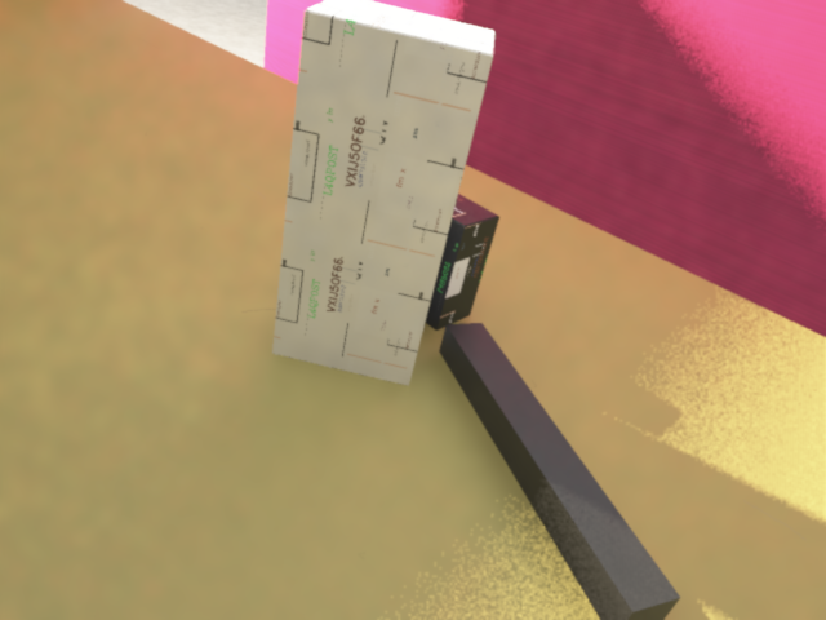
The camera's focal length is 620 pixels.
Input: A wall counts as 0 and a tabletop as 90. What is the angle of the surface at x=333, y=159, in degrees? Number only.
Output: 0
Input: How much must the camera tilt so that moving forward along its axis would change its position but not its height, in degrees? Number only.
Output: 33
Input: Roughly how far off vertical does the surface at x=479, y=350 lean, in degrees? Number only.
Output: 90
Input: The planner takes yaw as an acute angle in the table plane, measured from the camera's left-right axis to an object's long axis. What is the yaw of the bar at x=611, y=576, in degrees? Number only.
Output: 69
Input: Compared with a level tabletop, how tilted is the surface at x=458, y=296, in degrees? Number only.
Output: 90
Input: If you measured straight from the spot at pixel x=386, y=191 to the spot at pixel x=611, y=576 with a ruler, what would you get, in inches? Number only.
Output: 6
